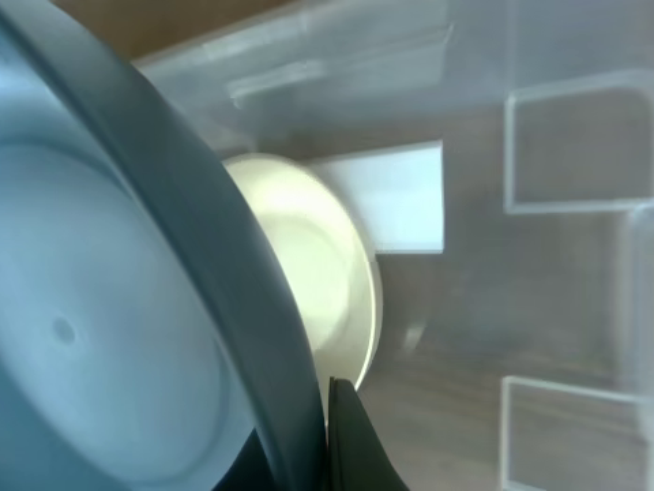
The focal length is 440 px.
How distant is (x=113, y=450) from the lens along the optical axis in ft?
0.49

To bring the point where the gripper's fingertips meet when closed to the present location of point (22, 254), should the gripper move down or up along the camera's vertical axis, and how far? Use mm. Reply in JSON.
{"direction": "up", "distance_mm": 32}

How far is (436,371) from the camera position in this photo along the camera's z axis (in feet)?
0.99

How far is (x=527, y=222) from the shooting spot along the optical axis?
0.895ft

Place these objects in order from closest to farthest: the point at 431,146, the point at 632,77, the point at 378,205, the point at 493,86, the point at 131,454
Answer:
the point at 131,454, the point at 632,77, the point at 493,86, the point at 431,146, the point at 378,205

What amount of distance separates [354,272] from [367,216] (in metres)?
0.04

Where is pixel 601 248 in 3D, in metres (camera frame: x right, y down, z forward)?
(0.153, 0.002, 0.254)

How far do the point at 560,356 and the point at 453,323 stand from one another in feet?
0.21

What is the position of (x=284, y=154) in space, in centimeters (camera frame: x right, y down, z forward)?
(-3.6, -7.5, 36.6)

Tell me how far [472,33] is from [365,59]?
0.07 m

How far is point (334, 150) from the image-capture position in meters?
0.34

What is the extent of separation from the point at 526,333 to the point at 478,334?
0.092ft

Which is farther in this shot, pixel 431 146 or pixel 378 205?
pixel 378 205

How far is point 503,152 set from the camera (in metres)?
0.28

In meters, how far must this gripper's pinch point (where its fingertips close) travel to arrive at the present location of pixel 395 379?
0.24

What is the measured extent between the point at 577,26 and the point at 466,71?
63 millimetres

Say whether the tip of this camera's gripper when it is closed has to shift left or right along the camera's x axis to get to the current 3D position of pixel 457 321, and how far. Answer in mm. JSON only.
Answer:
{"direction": "right", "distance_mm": 91}

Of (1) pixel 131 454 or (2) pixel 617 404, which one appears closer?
(1) pixel 131 454

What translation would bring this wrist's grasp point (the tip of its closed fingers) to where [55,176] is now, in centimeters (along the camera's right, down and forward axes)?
(-7.2, -5.4, 2.7)

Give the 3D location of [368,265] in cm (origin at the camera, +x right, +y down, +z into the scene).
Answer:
(2.9, 1.4, 31.5)

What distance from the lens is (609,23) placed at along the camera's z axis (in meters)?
0.25

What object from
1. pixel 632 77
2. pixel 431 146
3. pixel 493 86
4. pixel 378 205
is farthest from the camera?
pixel 378 205

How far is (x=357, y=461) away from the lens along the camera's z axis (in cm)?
6.6

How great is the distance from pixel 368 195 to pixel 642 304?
0.574 ft

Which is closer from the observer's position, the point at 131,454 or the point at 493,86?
the point at 131,454

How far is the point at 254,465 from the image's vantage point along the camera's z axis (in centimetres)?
6.3

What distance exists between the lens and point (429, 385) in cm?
30.6
